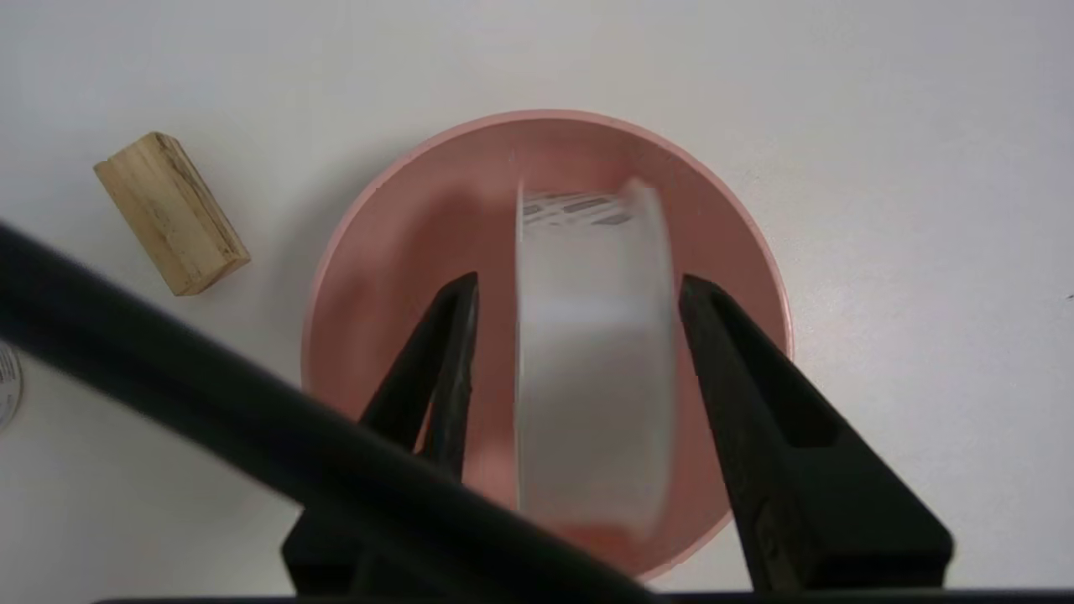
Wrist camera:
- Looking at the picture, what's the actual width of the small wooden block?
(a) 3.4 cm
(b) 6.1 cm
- (a)
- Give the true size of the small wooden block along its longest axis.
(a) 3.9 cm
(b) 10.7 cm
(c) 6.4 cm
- (c)
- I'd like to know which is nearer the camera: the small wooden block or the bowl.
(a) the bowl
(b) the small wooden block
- (a)
